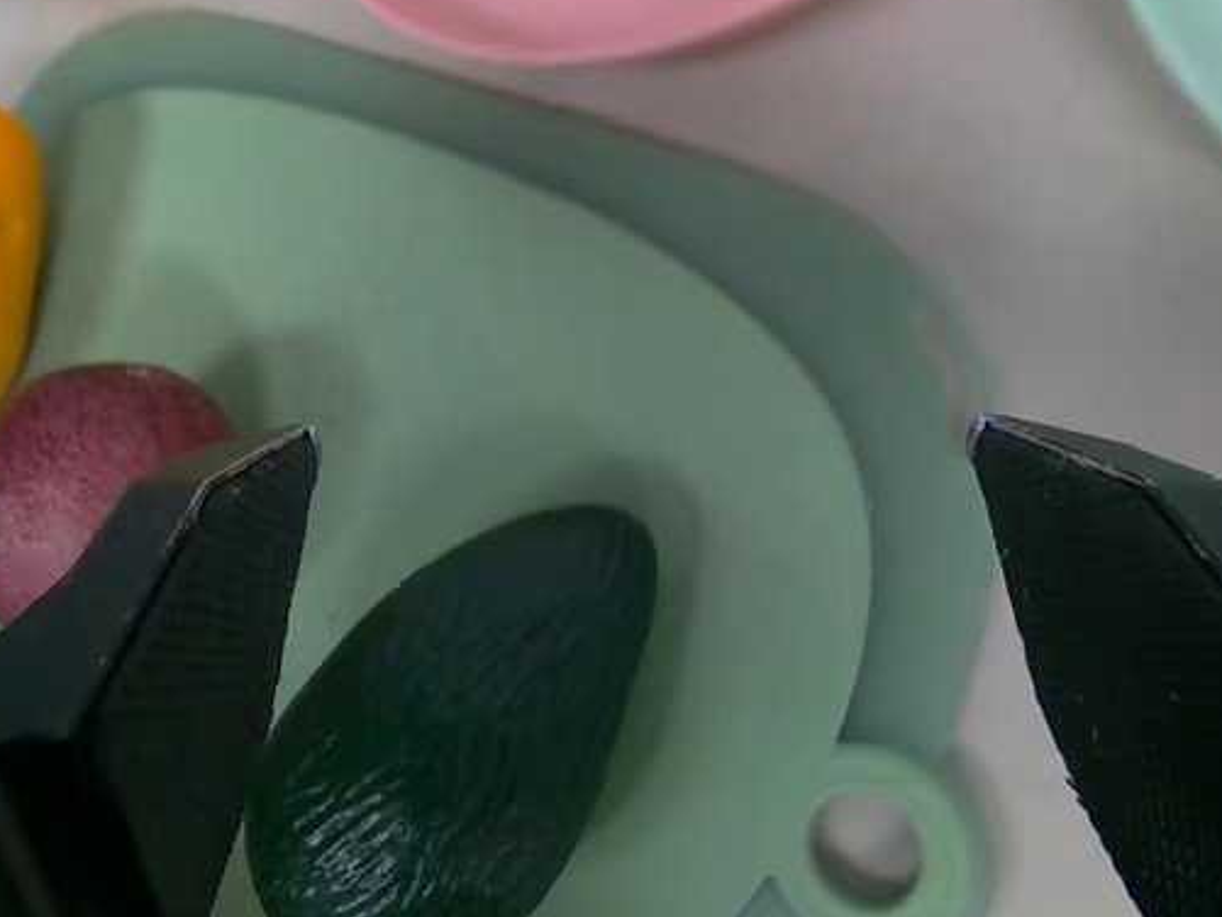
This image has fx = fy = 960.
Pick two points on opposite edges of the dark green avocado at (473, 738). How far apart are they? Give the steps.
Actual size ≈ 5.2 cm
Endpoints: (322, 663), (593, 798)
Size in the image = sqrt((593 - 322)^2 + (798 - 663)^2) = 303 px
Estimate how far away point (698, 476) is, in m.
0.19
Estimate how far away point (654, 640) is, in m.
0.19
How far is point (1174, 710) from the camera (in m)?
0.07
